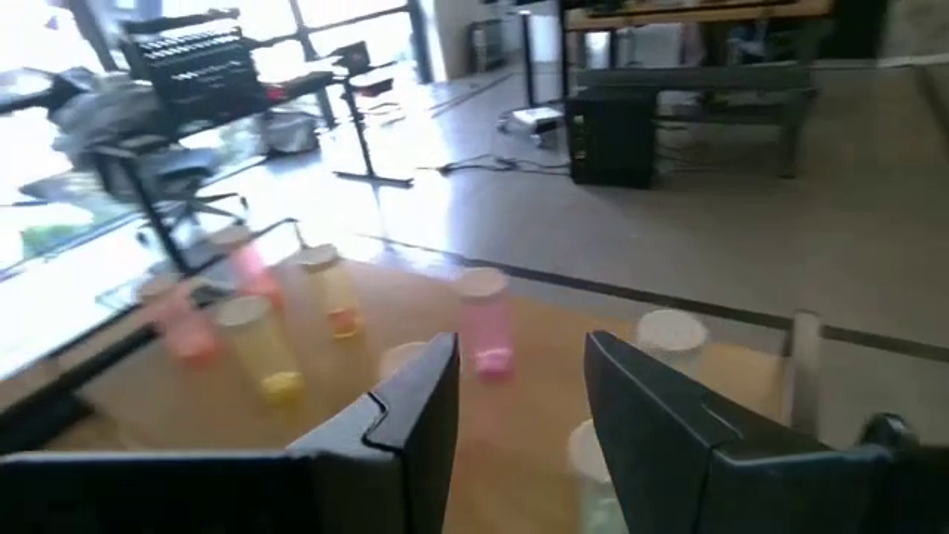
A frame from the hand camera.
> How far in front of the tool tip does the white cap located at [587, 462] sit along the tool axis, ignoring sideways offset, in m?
0.029 meters
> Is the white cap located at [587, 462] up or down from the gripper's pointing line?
Down
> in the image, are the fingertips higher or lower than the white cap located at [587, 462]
Higher
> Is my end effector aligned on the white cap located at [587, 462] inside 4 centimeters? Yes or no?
No
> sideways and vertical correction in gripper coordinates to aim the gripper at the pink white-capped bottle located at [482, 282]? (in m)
0.012 meters to the left, then 0.040 meters down
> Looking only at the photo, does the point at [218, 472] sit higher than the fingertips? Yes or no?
No
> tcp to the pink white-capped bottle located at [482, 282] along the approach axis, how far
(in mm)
138 millimeters
